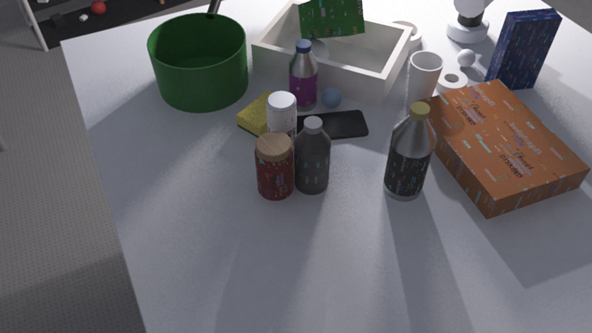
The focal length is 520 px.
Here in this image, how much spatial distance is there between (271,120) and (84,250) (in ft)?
3.282

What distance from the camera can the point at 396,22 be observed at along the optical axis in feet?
4.125

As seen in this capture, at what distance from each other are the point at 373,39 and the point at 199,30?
15.57 inches

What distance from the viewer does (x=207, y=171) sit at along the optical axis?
3.151 ft

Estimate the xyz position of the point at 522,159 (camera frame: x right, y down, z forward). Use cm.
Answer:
(39.7, -1.2, 90.4)

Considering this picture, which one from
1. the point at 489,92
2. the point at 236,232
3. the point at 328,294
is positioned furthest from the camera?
the point at 489,92

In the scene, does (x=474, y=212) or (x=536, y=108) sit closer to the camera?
(x=474, y=212)

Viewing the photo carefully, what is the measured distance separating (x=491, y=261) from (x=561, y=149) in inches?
10.29

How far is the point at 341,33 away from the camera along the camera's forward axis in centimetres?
109.2

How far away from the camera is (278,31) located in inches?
46.66

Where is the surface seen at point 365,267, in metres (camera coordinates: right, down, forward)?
(0.111, 0.161, 0.822)

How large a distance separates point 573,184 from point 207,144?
26.56 inches

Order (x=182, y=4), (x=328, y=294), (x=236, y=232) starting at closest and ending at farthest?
(x=328, y=294)
(x=236, y=232)
(x=182, y=4)

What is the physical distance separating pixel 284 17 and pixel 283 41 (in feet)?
0.200

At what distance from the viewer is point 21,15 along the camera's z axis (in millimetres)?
2512

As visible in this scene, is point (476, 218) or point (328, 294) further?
point (476, 218)

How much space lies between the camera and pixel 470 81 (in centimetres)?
113.3

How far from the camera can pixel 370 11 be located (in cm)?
132.4

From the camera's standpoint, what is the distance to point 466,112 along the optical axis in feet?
3.238

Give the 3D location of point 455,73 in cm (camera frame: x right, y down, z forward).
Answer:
(34.8, -20.4, 112.3)

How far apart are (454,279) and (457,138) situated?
26.8 cm

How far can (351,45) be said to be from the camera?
122.1 cm

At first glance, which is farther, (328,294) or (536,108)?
(536,108)
